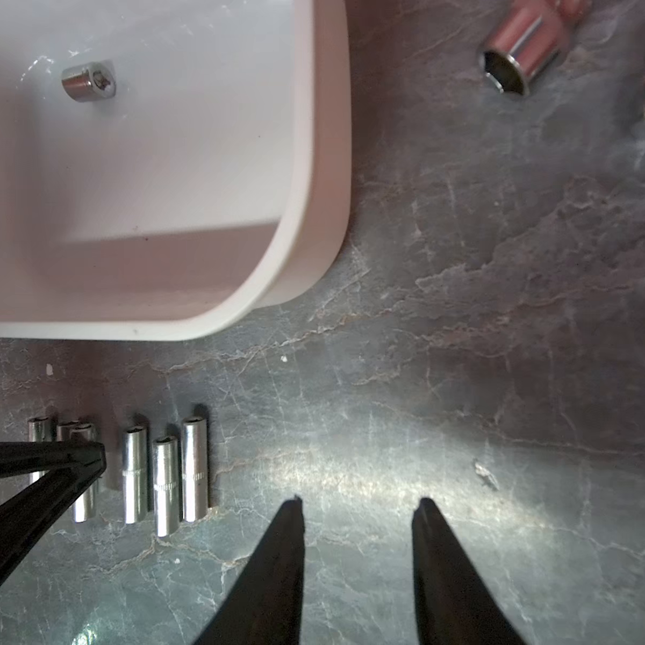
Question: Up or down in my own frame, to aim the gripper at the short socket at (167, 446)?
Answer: In the gripper frame, the vertical direction toward the short socket at (167, 446) is down.

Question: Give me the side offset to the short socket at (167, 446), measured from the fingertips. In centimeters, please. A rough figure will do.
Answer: Roughly 10 cm to the left.

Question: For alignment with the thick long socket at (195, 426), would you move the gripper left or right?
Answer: Confirmed: left.

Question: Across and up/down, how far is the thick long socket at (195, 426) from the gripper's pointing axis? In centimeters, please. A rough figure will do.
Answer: It's 8 cm to the left and 4 cm down.

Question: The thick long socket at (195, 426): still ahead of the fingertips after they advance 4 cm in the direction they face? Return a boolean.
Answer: True

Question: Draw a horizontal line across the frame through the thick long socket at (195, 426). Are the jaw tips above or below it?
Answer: The jaw tips appear below the thick long socket at (195, 426) in the frame.

